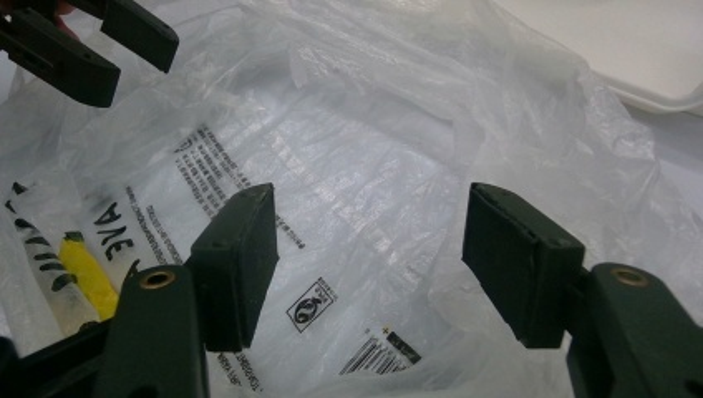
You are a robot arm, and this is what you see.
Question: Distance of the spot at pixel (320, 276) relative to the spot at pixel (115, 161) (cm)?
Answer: 14.9 centimetres.

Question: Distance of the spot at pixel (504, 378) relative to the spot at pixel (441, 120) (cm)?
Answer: 13.4 centimetres.

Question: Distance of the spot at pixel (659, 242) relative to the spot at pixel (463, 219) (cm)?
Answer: 8.3 centimetres.

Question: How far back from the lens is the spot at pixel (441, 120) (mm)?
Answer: 205 millimetres.

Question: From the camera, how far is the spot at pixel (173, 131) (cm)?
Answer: 23.2 centimetres.

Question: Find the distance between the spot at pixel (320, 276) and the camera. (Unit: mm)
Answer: 164 millimetres.

